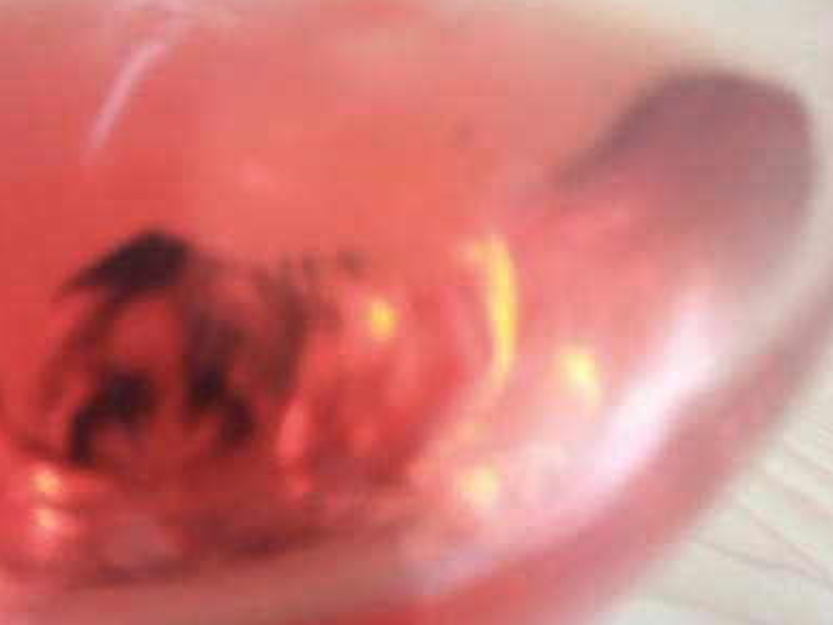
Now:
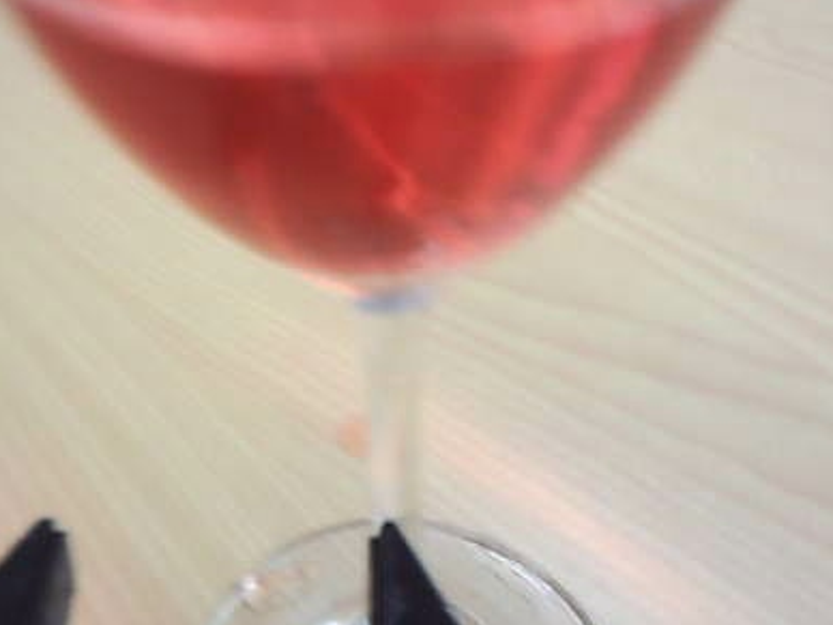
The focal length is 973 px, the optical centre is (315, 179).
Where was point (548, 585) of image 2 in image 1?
out of view
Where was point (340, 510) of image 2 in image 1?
out of view
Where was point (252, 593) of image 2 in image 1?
out of view
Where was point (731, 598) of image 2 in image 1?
out of view
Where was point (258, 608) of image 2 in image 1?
out of view
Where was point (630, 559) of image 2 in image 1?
out of view
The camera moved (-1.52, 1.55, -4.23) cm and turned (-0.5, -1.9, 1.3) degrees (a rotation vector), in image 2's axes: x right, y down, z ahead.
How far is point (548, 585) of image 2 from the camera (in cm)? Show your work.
Match in image 1: out of view, so can't triangulate
Estimated depth ~ 19.1 cm
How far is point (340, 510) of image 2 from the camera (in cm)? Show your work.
Match in image 1: out of view, so can't triangulate
Estimated depth ~ 20.7 cm
